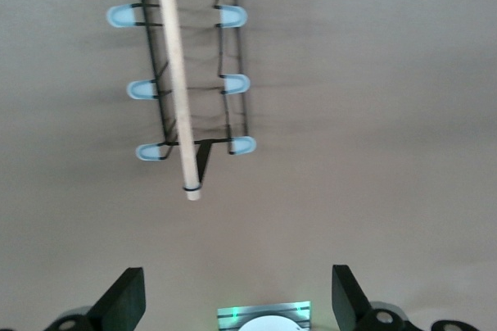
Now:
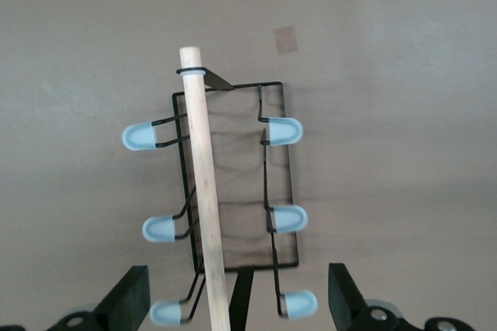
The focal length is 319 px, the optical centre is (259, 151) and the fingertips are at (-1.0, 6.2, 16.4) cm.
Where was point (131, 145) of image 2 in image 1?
[115, 22]
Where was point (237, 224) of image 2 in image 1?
[199, 106]
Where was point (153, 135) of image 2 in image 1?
[132, 16]
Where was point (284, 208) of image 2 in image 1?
[232, 76]
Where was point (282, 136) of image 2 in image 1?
[232, 20]
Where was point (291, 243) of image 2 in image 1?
[242, 122]
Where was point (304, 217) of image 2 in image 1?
[247, 83]
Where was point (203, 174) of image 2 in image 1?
[173, 44]
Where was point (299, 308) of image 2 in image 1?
[243, 147]
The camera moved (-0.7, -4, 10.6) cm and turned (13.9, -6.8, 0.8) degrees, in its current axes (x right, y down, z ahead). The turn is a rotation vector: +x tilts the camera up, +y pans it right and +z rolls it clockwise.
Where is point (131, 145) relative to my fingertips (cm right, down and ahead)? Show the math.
Match in image 1: (115, 22)
Lens distortion: small
Corrected for the turn = (115, 22) rotated by (-13.9, 6.8, -0.8) degrees = (165, 111)
Shift in x = 165 - 131 = 34 px
Pixels from centre = 165 - 259 = -94 px
Depth = (focal length · move right - pixels from centre · move ahead) / shift = (319 · (-0.7) - (-94) · 10.6) / 34 = (-223.3 - (-996.4)) / 34 = 773.1 / 34 = 22.7 cm
Right of the camera = (x - centre x) · depth / focal length = (131 - 259) · 22.7 / 319 = -9.1 cm
Down from the camera = (y - centre y) · depth / focal length = (145 - 151) · 22.7 / 319 = -0.4 cm
From the fingertips = (right, down, depth) - fingertips = (-9.1, -0.4, 22.7) - (-1.0, 6.2, 16.4) = (-8.1, -6.6, 6.3) cm
Between the fingers? no
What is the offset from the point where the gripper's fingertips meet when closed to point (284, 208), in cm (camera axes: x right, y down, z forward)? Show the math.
Match in image 1: (232, 76)
Lens distortion: small
Corrected for the turn = (232, 76) rotated by (-13.9, 6.8, -0.8) degrees = (270, 155)
Shift in y = 155 - 208 = -53 px
Pixels from centre = 155 - 151 = 4 px
Depth = (focal length · move down - pixels from centre · move ahead) / shift = (319 · (-4) - 4 · 10.6) / (-53) = (-1276 - 42.4) / (-53) = -1318.4 / (-53) = 24.9 cm
Right of the camera = (x - centre x) · depth / focal length = (284 - 259) · 24.9 / 319 = 2.0 cm
Down from the camera = (y - centre y) · depth / focal length = (208 - 151) · 24.9 / 319 = 4.4 cm
From the fingertips = (right, down, depth) - fingertips = (2.0, 4.4, 24.9) - (-1.0, 6.2, 16.4) = (3.0, -1.8, 8.5) cm
Between the fingers? no
